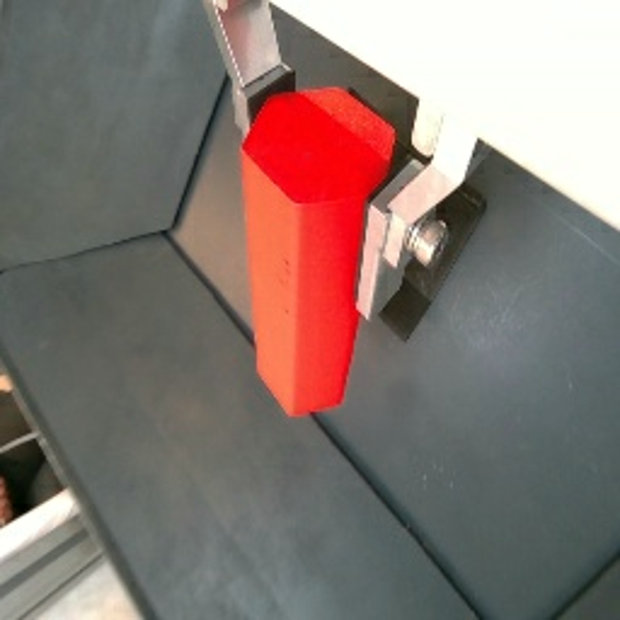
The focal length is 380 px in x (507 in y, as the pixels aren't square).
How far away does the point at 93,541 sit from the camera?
401 millimetres

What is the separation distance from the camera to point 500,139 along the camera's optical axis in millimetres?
64

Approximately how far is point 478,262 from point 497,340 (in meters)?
0.05

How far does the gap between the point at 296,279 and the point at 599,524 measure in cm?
33.0

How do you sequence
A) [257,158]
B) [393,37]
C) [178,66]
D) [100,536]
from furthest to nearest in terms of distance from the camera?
[178,66] > [100,536] > [257,158] > [393,37]

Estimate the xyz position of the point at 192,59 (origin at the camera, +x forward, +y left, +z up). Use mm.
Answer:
(406, 119, 203)

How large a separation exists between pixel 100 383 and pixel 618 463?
1.585ft

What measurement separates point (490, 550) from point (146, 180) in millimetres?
468

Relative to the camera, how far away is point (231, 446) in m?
0.39

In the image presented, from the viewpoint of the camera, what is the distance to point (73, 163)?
429 millimetres

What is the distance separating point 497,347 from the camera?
1.070 feet

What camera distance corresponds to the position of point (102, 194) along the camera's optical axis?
44.8 cm

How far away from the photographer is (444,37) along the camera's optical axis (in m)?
0.06

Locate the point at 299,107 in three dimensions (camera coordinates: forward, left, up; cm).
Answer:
(13.1, 0.1, 5.3)

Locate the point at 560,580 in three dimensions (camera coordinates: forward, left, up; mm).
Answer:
(319, -219, -173)

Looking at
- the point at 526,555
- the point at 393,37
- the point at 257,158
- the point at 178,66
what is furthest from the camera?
the point at 178,66

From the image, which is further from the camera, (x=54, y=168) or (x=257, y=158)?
(x=54, y=168)

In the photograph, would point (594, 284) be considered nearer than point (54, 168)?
Yes

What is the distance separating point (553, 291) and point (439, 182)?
26.8 cm

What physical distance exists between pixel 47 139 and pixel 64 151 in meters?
0.02

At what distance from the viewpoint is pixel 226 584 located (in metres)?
0.34

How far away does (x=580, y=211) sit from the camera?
292 millimetres

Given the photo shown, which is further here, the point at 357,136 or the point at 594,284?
the point at 594,284
